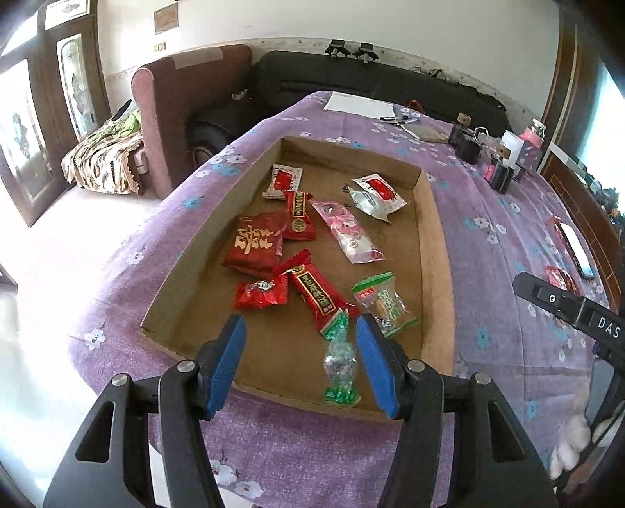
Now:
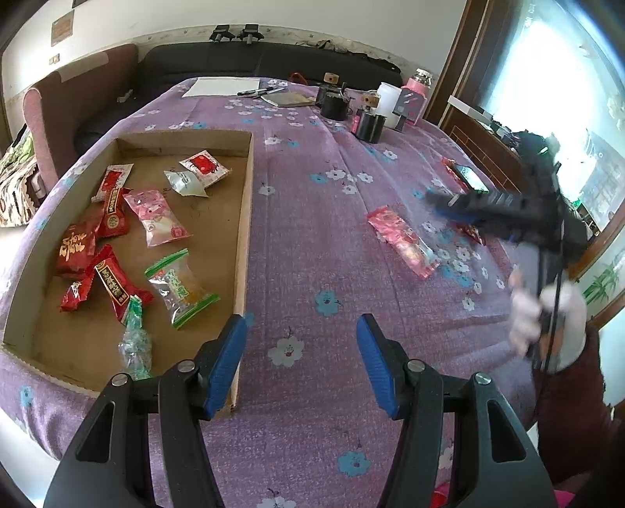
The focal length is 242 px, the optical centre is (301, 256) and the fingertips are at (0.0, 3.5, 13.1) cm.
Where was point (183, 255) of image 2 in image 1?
[390, 278]
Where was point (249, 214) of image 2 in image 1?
[445, 251]
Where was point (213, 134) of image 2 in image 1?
[386, 160]
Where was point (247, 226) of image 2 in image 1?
[446, 262]
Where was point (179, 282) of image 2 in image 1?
[394, 303]
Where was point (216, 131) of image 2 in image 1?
[387, 158]
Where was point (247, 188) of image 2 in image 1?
[432, 224]
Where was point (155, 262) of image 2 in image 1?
[363, 279]
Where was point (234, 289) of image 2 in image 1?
[425, 315]
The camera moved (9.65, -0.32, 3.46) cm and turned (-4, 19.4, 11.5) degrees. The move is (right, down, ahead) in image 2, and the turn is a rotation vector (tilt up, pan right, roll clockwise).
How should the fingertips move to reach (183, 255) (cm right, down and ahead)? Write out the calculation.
Match in image 1: (390, 278)
Lens distortion: too large to triangulate
Estimated depth ≈ 16.9 cm
Right of the camera ≈ -8.9 cm
Down from the camera ≈ -0.1 cm
From the fingertips = (right, down, depth) - fingertips = (-8.9, -0.1, 16.9) - (0.0, 3.5, 13.1) = (-8.9, -3.6, 3.8) cm
Would closing now pinch that exact spot? no
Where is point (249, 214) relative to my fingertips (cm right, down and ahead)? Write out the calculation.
Match in image 1: (445, 251)
Lens distortion: too large to triangulate
Estimated depth ≈ 18.1 cm
Right of the camera = (x - centre x) * depth / focal length = (249 - 301) * 18.1 / 242 = -3.9 cm
Down from the camera = (y - centre y) * depth / focal length = (214 - 256) * 18.1 / 242 = -3.1 cm
From the fingertips = (right, down, depth) - fingertips = (-3.9, -3.1, 18.1) - (0.0, 3.5, 13.1) = (-3.9, -6.6, 5.0) cm
Would closing now pinch that exact spot? no
